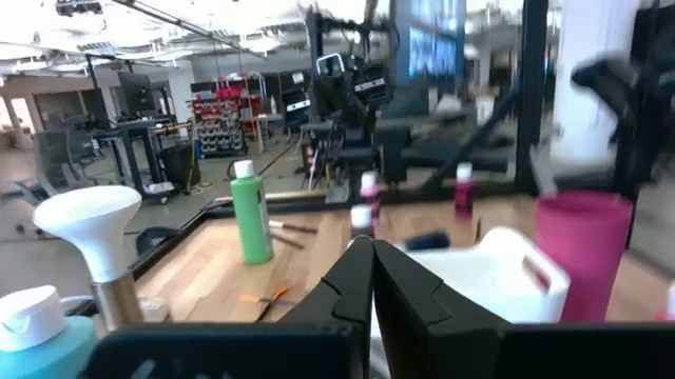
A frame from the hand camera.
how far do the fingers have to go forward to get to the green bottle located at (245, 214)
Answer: Roughly 12.6 inches ahead of the tips.
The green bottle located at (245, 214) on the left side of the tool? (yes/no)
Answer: Yes.
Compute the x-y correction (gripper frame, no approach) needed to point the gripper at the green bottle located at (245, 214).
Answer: Go 5.4 inches left and 5.0 inches down.
